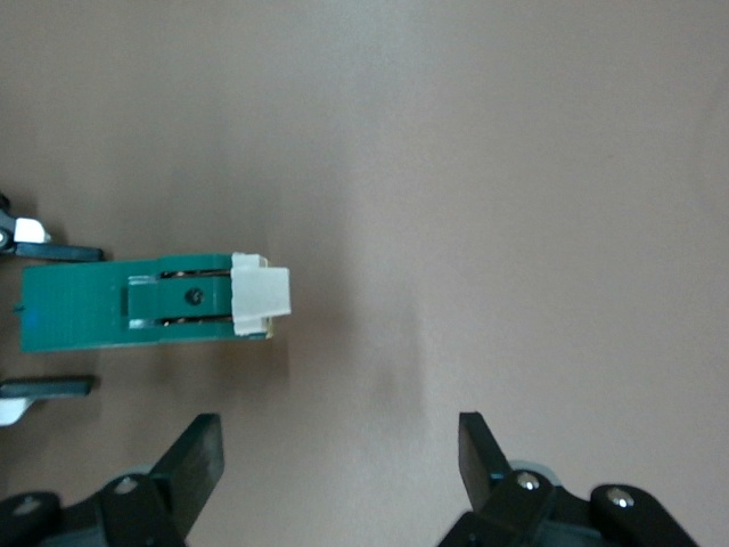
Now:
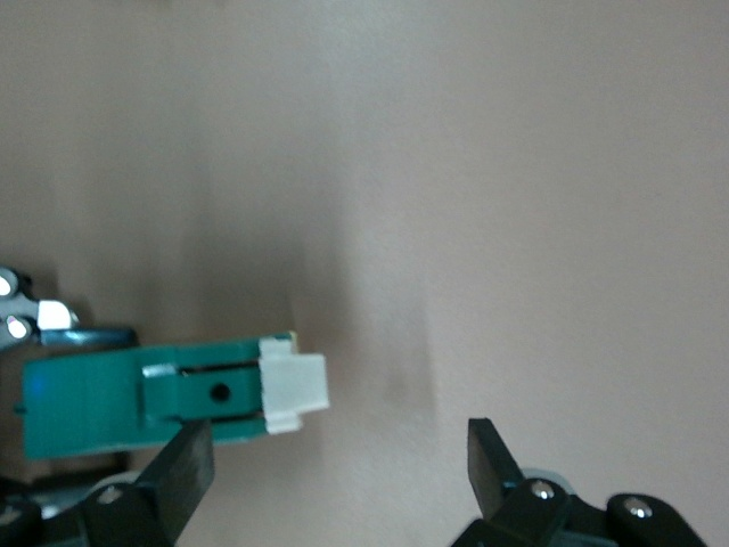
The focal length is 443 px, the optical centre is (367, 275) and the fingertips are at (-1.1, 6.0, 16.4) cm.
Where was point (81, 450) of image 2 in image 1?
[70, 347]
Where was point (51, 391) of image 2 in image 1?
[46, 294]
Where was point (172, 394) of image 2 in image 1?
[153, 299]
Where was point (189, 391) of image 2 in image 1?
[168, 295]
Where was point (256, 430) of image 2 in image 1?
[225, 332]
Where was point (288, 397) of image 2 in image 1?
[254, 303]
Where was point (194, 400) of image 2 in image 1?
[171, 302]
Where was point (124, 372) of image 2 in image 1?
[111, 279]
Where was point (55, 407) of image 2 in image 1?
[49, 307]
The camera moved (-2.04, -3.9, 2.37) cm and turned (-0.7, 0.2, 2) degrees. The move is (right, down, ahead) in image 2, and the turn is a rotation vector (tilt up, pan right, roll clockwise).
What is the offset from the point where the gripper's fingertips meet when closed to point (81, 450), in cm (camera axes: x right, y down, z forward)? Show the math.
Match in image 1: (70, 347)
Lens distortion: small
Without the rotation = (70, 347) rotated by (0.7, -0.2, -2) degrees = (71, 352)
Disparity in y = 352 - 450 = -98 px
Pixels from centre = 352 - 275 = 77 px
Depth = (focal length · move down - pixels from centre · move ahead) / disparity = (443 · (-3.9) - 77 · 2.37) / (-98) = (-1727.7 - 182.49) / (-98) = -1910.19 / (-98) = 19.5 cm
Right of the camera ≈ -12.8 cm
Down from the camera ≈ 7.8 cm
Offset = (right, down, depth) - fingertips = (-12.8, 7.8, 19.5) - (-1.1, 6.0, 16.4) = (-11.7, 1.8, 3.1) cm
Between the fingers? no
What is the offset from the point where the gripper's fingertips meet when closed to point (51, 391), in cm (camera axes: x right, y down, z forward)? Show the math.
Match in image 1: (46, 294)
Lens distortion: small
Without the rotation = (46, 294) rotated by (0.7, -0.2, -2) degrees = (45, 300)
Disparity in y = 300 - 391 = -91 px
Pixels from centre = 300 - 275 = 25 px
Depth = (focal length · move down - pixels from centre · move ahead) / disparity = (443 · (-3.9) - 25 · 2.37) / (-91) = (-1727.7 - 59.25) / (-91) = -1786.95 / (-91) = 19.6 cm
Right of the camera ≈ -14.1 cm
Down from the camera ≈ 5.2 cm
Offset = (right, down, depth) - fingertips = (-14.1, 5.2, 19.6) - (-1.1, 6.0, 16.4) = (-13.0, -0.8, 3.2) cm
Between the fingers? no
